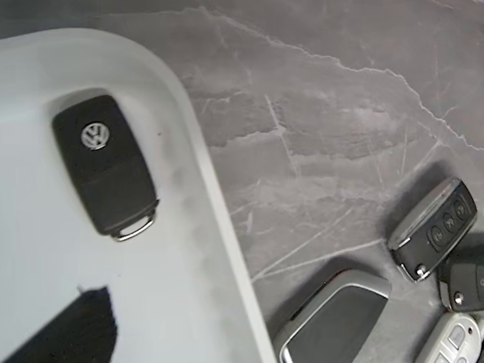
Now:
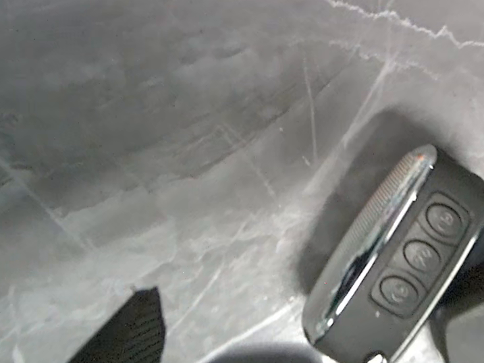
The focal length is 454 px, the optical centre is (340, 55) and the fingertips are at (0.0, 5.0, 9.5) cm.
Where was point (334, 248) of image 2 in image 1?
[403, 217]
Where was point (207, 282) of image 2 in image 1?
[344, 213]
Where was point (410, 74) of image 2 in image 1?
[446, 150]
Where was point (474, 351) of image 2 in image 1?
[461, 284]
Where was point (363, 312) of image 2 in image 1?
[421, 241]
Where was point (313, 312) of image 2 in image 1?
[394, 240]
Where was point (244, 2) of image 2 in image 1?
[389, 92]
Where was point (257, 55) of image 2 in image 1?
[389, 116]
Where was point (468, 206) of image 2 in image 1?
[468, 211]
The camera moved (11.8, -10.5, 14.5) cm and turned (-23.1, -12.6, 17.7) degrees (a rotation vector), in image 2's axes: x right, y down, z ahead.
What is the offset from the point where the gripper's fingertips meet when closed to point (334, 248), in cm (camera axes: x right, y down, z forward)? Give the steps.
Same point in image 1: (403, 217)
Lens distortion: small
Without the rotation = (403, 217) rotated by (23.1, 12.6, -17.7) degrees = (523, -9)
Disparity in y = -9 - 248 = -257 px
Pixels from centre = -9 - 55 = -64 px
Depth = (focal length * move down - pixels from centre * move ahead) / disparity = (454 * (-10.5) - (-64) * 14.5) / (-257) = (-4767 - (-928)) / (-257) = -3839 / (-257) = 14.9 cm
Right of the camera ~ -0.2 cm
Down from the camera ~ 5.9 cm
From the fingertips = (right, down, depth) - fingertips = (-0.2, 5.9, 14.9) - (0.0, 5.0, 9.5) = (-0.2, 0.9, 5.4) cm
Is that point where the fingertips would close? no
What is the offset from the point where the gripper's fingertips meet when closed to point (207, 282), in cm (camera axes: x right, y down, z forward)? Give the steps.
Same point in image 1: (344, 213)
Lens distortion: small
Without the rotation = (344, 213) rotated by (23.1, 12.6, -17.7) degrees = (462, 4)
Disparity in y = 4 - 282 = -278 px
Pixels from centre = 4 - 55 = -51 px
Depth = (focal length * move down - pixels from centre * move ahead) / disparity = (454 * (-10.5) - (-51) * 14.5) / (-278) = (-4767 - (-739.5)) / (-278) = -4027.5 / (-278) = 14.5 cm
Right of the camera ~ -4.2 cm
Down from the camera ~ 6.8 cm
From the fingertips = (right, down, depth) - fingertips = (-4.2, 6.8, 14.5) - (0.0, 5.0, 9.5) = (-4.2, 1.8, 5.0) cm
Is that point where the fingertips would close? no
